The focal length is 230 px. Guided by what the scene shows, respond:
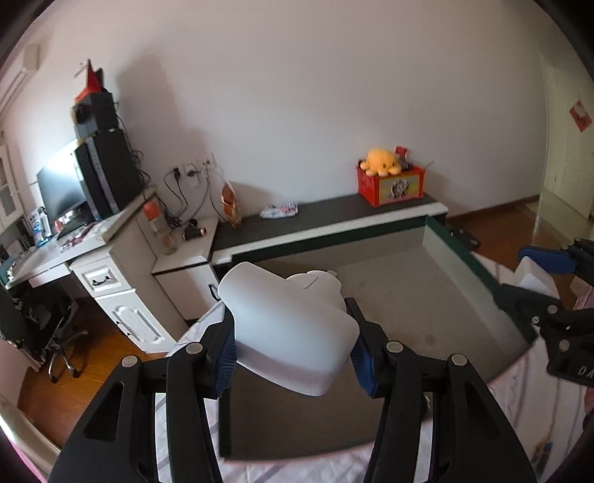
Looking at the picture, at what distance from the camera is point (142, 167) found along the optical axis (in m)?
0.989

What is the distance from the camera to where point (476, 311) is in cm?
19.2

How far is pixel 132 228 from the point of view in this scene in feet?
2.636

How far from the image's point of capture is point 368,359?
0.068 metres

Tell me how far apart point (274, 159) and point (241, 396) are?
1.089 m

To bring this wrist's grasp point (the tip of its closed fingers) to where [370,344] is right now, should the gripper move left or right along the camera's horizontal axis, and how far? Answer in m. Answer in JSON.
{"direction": "right", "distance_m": 0.029}

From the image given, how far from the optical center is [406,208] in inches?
39.91

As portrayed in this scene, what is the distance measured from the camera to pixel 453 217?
145.9 centimetres

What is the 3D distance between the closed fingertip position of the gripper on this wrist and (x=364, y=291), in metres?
0.163

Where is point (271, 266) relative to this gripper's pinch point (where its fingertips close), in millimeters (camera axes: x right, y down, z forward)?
(-25, -7, 160)

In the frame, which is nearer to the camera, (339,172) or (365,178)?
(365,178)

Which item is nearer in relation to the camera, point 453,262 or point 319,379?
point 319,379

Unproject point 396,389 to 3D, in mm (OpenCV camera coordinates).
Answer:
(30, 42, 51)

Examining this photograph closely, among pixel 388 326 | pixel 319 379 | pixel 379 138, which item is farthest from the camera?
pixel 379 138

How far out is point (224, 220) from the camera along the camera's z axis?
4.002 ft

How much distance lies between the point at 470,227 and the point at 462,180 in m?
0.388

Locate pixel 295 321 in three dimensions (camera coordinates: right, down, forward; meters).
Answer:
(0.001, 0.026, 0.074)

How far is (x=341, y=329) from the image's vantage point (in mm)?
73

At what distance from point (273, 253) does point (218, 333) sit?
20.6 centimetres

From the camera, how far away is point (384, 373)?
2.48 inches

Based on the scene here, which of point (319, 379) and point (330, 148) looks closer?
point (319, 379)

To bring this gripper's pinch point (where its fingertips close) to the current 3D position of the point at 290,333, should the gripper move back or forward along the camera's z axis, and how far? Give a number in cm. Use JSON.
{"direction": "back", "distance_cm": 5.8}

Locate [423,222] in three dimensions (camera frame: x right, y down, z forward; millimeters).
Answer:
(188, -31, 288)

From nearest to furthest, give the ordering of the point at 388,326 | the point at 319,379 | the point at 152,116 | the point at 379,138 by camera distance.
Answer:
the point at 319,379, the point at 388,326, the point at 152,116, the point at 379,138

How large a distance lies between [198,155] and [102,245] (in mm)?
636

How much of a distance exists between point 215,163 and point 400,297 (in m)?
1.072

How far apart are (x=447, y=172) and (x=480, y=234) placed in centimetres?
57.4
